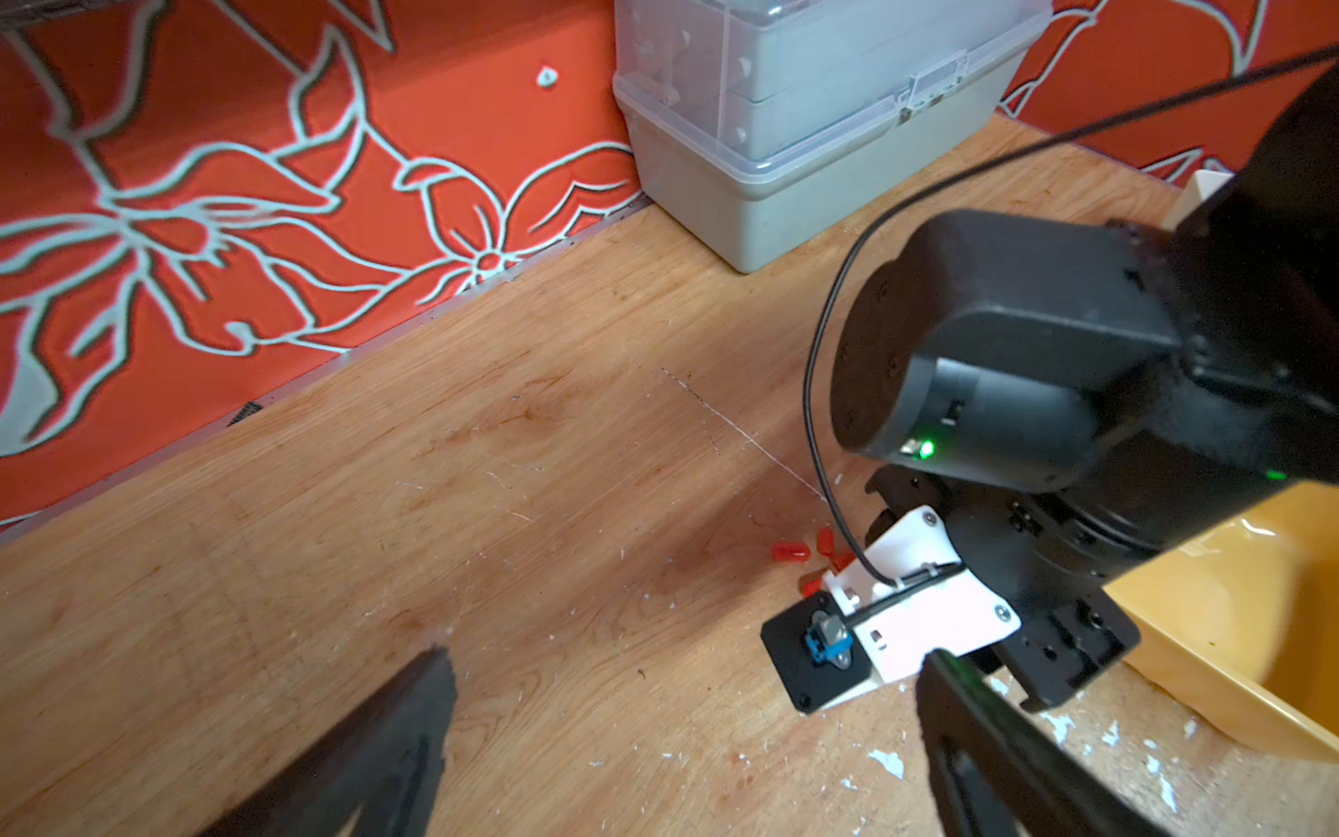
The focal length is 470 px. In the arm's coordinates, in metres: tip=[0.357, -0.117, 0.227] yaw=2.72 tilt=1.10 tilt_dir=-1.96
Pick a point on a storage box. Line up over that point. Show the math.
Storage box: pixel (788, 106)
Where the gripper would land: (698, 734)
Gap right in the image ≈ 0.081 m
Gap up in the image ≈ 0.357 m
Image right, in the arm's axes = (cos(yaw), sin(yaw)) = (cos(2.72), sin(2.72)) = (-0.912, 0.409)
Image up, in the arm's axes = (-sin(yaw), cos(yaw)) = (-0.409, -0.912)
Move = gap right * image right + gap up * image up = 0.081 * (-0.912, 0.409) + 0.357 * (-0.409, -0.912) = (-0.220, -0.292) m
Goal = tip + move = (0.357, -0.117) + (-0.220, -0.292) = (0.137, -0.409) m
Distance to move = sqrt((-0.220)^2 + (-0.292)^2) = 0.366 m
Lined up before the move (within 0.02 m)? 0.366 >= 0.02, so no
